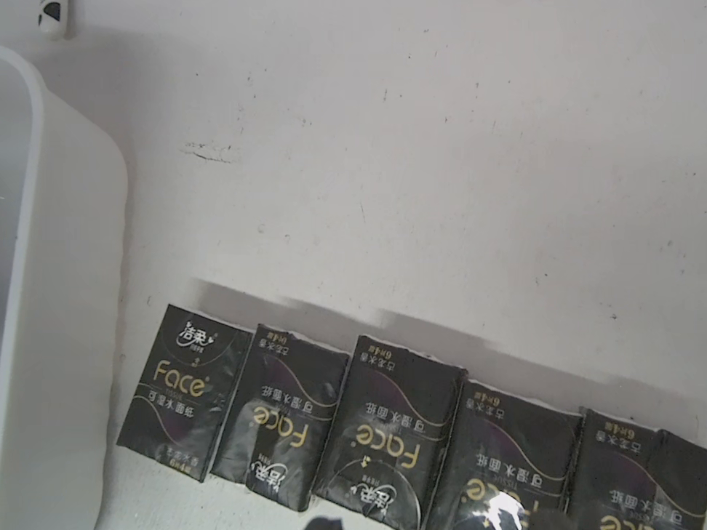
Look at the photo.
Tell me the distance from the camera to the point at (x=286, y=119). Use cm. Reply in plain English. As far as I can tell, the point at (x=286, y=119) is 25.8 cm from the camera.
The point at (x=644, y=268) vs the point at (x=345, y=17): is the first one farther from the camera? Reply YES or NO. NO
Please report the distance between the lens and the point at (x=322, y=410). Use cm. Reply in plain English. Looking through the camera, the point at (x=322, y=410) is about 20.2 cm away.
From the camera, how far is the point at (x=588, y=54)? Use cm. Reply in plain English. In this image, the depth of the point at (x=588, y=54) is roughly 21.9 cm.
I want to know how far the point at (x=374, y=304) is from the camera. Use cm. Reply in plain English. The camera sees the point at (x=374, y=304) at a depth of 22.7 cm.
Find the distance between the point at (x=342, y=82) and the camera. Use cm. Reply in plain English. In camera coordinates, the point at (x=342, y=82) has a depth of 25.3 cm.
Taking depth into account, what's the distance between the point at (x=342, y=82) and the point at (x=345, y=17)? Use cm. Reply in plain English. The distance separating the point at (x=342, y=82) and the point at (x=345, y=17) is roughly 3.6 cm.
